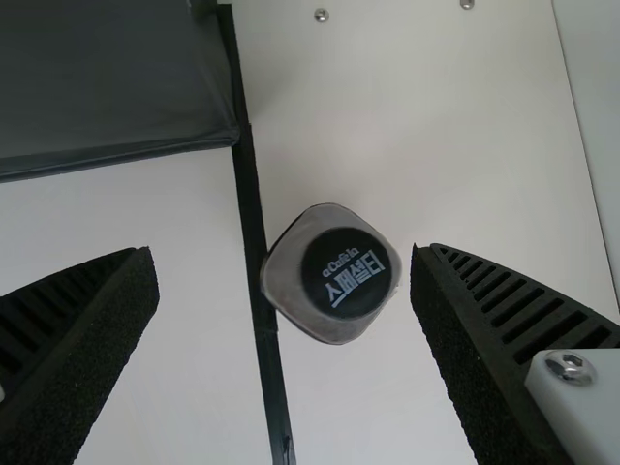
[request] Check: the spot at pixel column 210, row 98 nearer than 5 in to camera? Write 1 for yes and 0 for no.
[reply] 0
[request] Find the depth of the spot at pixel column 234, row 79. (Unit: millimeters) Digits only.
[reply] 335
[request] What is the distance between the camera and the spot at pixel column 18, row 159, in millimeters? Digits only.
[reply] 282
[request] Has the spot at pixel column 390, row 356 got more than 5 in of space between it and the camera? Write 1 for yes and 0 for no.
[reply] 1
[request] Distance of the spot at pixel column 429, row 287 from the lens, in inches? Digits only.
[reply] 4.0
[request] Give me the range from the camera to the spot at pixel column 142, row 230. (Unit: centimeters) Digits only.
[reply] 31.5
